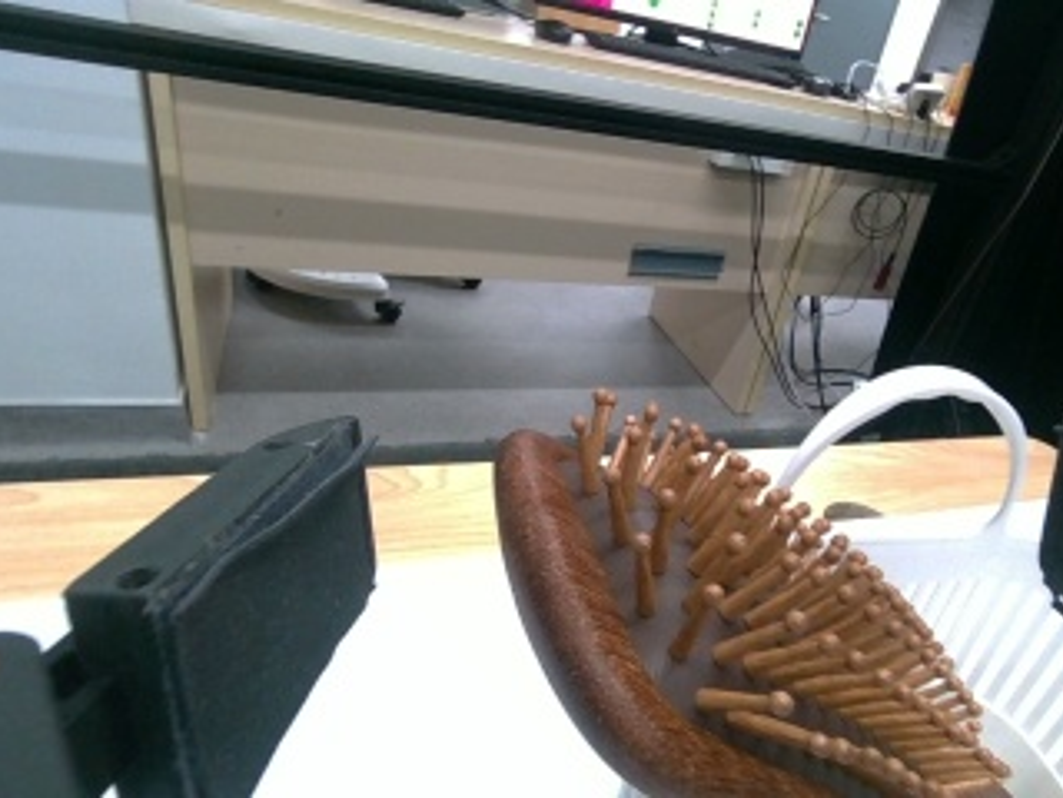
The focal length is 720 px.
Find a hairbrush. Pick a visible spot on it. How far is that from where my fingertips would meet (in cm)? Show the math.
Where the fingertips would meet: pixel (694, 446), depth ≈ 11.4 cm
Hairbrush: pixel (752, 666), depth ≈ 10.5 cm
Ahead = object depth - fingertip depth = 10.5 - 11.4 = -0.9 cm
Right of the fingertips ≈ 0.8 cm
Down from the fingertips ≈ 3.1 cm
Total distance = √(ahead² + right² + down²) = √((-0.9)² + 0.8² + 3.1²) = 3.3 cm
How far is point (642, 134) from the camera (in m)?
0.99
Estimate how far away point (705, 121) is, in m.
1.02
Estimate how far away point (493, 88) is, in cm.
90.5
